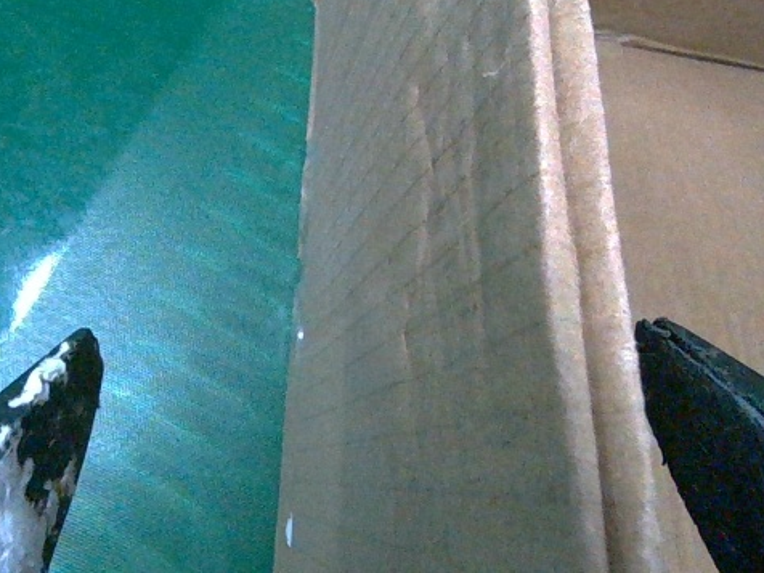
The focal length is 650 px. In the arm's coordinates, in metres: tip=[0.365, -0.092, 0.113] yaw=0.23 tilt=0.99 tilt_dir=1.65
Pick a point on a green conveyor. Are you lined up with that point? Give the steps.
Green conveyor: at (0, 45)
Where the gripper would land if lowered straight down: (256, 445)
Error right in the picture ≈ -0.116 m
Error up in the picture ≈ 0.166 m
Picture right, in the arm's axes = (cos(yaw), sin(yaw)) = (cos(0.23), sin(0.23)) = (0.974, 0.228)
Picture up, in the arm's axes = (-sin(yaw), cos(yaw)) = (-0.228, 0.974)
Move = error right × picture right + error up × picture up = -0.116 × (0.974, 0.228) + 0.166 × (-0.228, 0.974) = (-0.151, 0.135) m
Target = tip + move = (0.365, -0.092) + (-0.151, 0.135) = (0.214, 0.043) m
Length of the move = √((-0.151)² + 0.135²) = 0.203 m
Lined up (within 0.02 m)? 0.203 ≥ 0.02, so no
